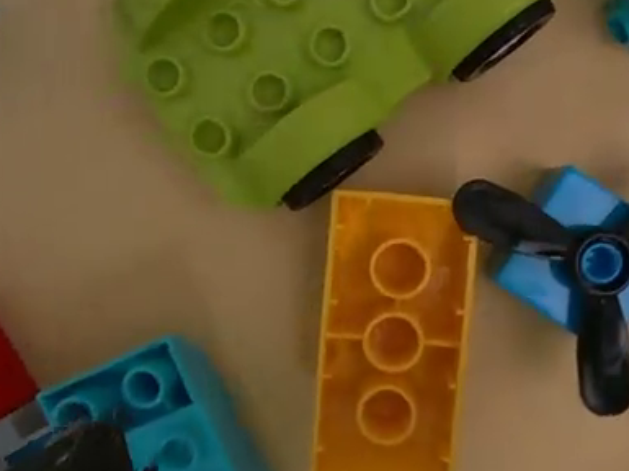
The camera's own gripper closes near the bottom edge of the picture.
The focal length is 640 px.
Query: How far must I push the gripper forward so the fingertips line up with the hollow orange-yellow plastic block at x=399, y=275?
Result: Approximately 2.2 in.
